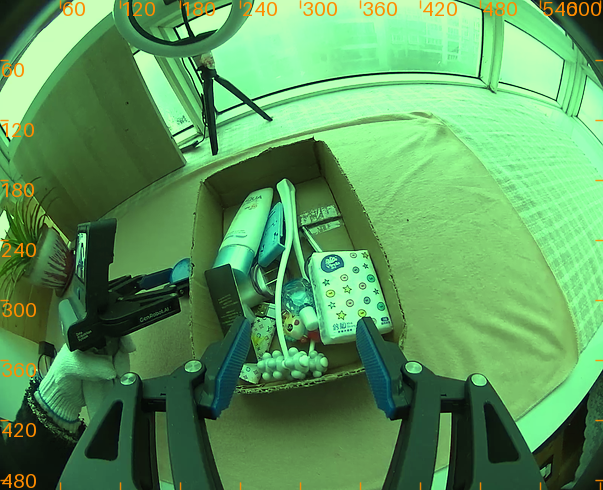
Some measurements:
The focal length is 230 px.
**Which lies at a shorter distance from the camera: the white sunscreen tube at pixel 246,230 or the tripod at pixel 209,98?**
the white sunscreen tube

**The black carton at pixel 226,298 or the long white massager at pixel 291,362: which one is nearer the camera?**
the long white massager

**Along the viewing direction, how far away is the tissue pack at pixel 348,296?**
17.6 cm

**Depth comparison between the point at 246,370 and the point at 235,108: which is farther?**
the point at 235,108

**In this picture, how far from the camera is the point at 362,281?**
18.5 cm

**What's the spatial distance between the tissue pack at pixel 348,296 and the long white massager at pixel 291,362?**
6.6 cm

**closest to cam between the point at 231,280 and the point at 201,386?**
the point at 201,386

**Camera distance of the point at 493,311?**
18.3 cm

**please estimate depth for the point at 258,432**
18.5 cm

